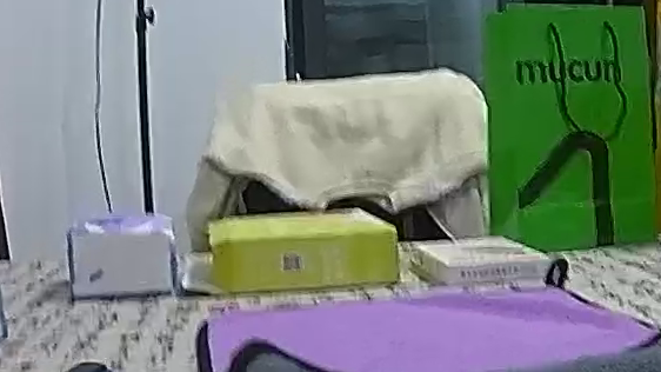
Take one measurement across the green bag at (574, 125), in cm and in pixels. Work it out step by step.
Actual size: about 18.4 cm
Opposite edges: (491, 128), (653, 124)
Apparent size = sqrt((653 - 491)^2 + (128 - 124)^2) = 162 px
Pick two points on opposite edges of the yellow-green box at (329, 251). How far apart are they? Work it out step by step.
Actual size: about 16.9 cm
Opposite edges: (210, 255), (397, 250)
Apparent size = sqrt((397 - 210)^2 + (255 - 250)^2) = 187 px
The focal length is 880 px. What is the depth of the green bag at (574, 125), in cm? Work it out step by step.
Distance from the camera = focal length * actual size / apparent size = 880 * 18.4 / 162 = 100.0 cm
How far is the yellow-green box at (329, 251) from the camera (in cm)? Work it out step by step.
Distance from the camera = focal length * actual size / apparent size = 880 * 16.9 / 187 = 79.5 cm
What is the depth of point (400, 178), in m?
1.782
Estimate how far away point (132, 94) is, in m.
2.081
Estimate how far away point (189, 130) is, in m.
2.256
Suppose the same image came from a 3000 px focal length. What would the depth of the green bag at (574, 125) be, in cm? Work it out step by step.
Distance from the camera = focal length * actual size / apparent size = 3000 * 18.4 / 162 = 340.7 cm
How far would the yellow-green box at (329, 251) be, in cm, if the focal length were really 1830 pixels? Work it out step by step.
Distance from the camera = focal length * actual size / apparent size = 1830 * 16.9 / 187 = 165.4 cm
